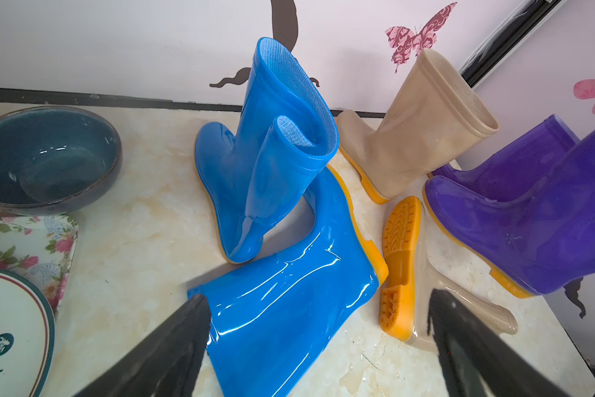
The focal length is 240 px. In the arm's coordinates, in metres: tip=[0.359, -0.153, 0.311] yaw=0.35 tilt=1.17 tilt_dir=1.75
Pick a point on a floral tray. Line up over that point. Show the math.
Floral tray: at (35, 237)
Where the gripper would land: (235, 353)
Error right in the picture ≈ -0.254 m
Error up in the picture ≈ 0.102 m
Picture right, in the arm's axes = (cos(yaw), sin(yaw)) = (cos(0.35), sin(0.35)) = (0.939, 0.343)
Picture up, in the arm's axes = (-sin(yaw), cos(yaw)) = (-0.343, 0.939)
Move = error right × picture right + error up × picture up = -0.254 × (0.939, 0.343) + 0.102 × (-0.343, 0.939) = (-0.273, 0.009) m
Goal = tip + move = (0.359, -0.153) + (-0.273, 0.009) = (0.086, -0.144) m
Distance to move = √((-0.273)² + 0.009²) = 0.273 m
Lined up already (within 0.02 m)? 0.273 ≥ 0.02, so no
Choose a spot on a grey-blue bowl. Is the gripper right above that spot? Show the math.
Grey-blue bowl: at (45, 153)
Where the gripper would land: (235, 353)
Error right in the picture ≈ -0.290 m
Error up in the picture ≈ 0.198 m
Picture right, in the arm's axes = (cos(yaw), sin(yaw)) = (cos(0.35), sin(0.35)) = (0.939, 0.343)
Picture up, in the arm's axes = (-sin(yaw), cos(yaw)) = (-0.343, 0.939)
Move = error right × picture right + error up × picture up = -0.290 × (0.939, 0.343) + 0.198 × (-0.343, 0.939) = (-0.340, 0.086) m
Goal = tip + move = (0.359, -0.153) + (-0.340, 0.086) = (0.019, -0.067) m
Distance to move = √((-0.340)² + 0.086²) = 0.351 m
Lined up (within 0.02 m)? 0.351 ≥ 0.02, so no
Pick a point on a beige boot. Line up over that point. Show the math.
Beige boot: at (438, 120)
Where the gripper would land: (235, 353)
Error right in the picture ≈ 0.227 m
Error up in the picture ≈ 0.269 m
Picture right, in the arm's axes = (cos(yaw), sin(yaw)) = (cos(0.35), sin(0.35)) = (0.939, 0.343)
Picture up, in the arm's axes = (-sin(yaw), cos(yaw)) = (-0.343, 0.939)
Move = error right × picture right + error up × picture up = 0.227 × (0.939, 0.343) + 0.269 × (-0.343, 0.939) = (0.121, 0.330) m
Goal = tip + move = (0.359, -0.153) + (0.121, 0.330) = (0.480, 0.177) m
Distance to move = √(0.121² + 0.330²) = 0.351 m
Lined up already (within 0.02 m)? 0.351 ≥ 0.02, so no
